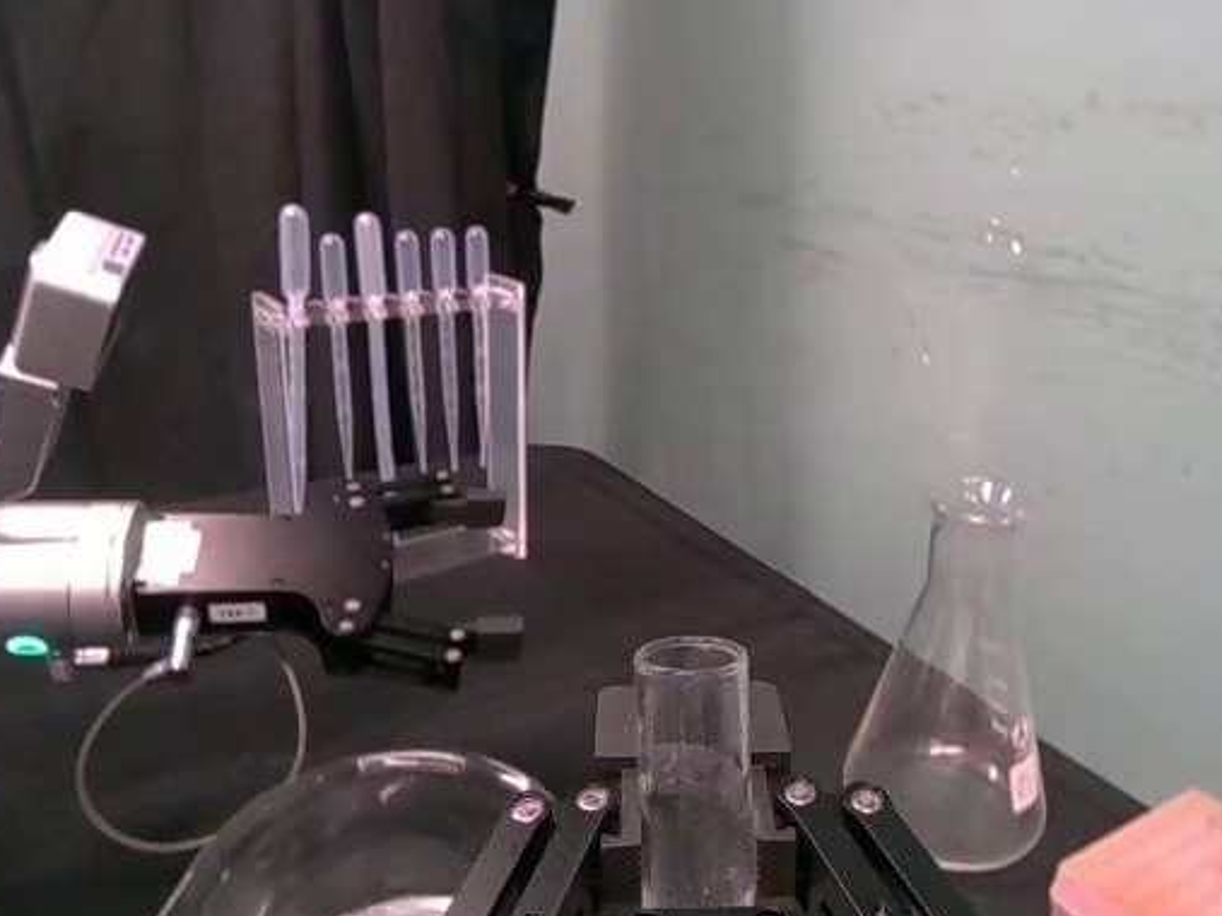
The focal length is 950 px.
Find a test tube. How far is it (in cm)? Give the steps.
Position in the image: (705, 726)
Edge pixels: (640, 774), (749, 770)
Span in the image = √((749 - 640)² + (774 - 770)²) = 109 px
Physical span ≈ 1.7 cm
Distance = focal length × physical span / span in the image = 950 × 1.7 / 109 = 14.8 cm
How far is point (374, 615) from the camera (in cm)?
37.3
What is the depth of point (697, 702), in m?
0.146
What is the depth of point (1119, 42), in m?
0.681
